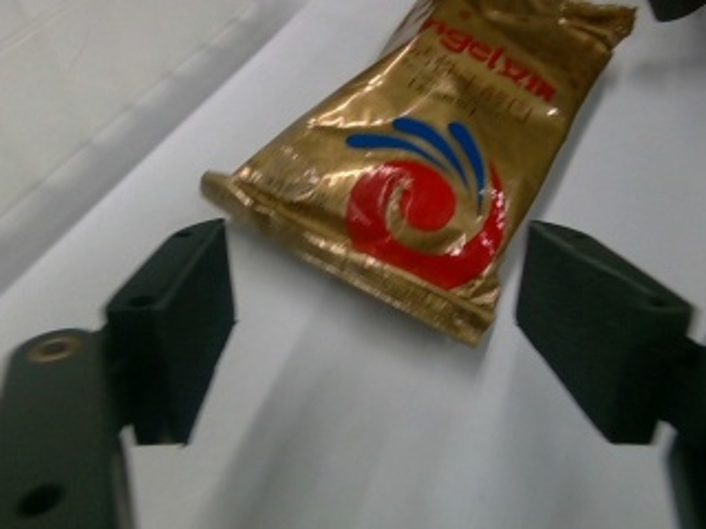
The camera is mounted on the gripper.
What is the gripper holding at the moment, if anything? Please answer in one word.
Nothing
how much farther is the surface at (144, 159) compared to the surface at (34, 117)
around 0.028 m
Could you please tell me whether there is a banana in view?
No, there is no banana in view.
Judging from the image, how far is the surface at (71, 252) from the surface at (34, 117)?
around 0.045 m
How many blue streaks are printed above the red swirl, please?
Three blue streaks
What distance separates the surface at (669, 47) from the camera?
around 0.251 m
